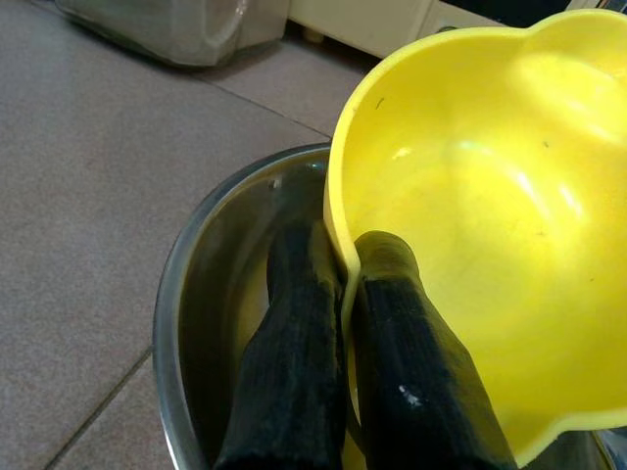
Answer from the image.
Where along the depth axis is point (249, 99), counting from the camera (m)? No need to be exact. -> 0.24
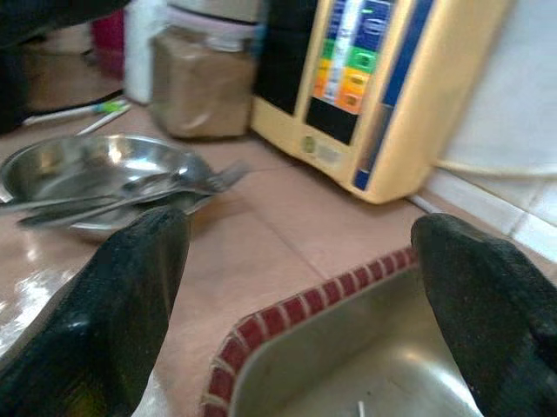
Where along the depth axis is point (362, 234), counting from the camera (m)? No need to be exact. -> 0.35
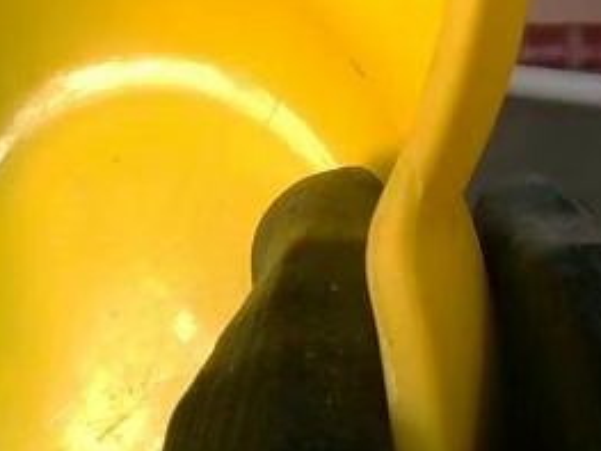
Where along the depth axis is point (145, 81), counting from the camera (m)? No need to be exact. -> 0.13
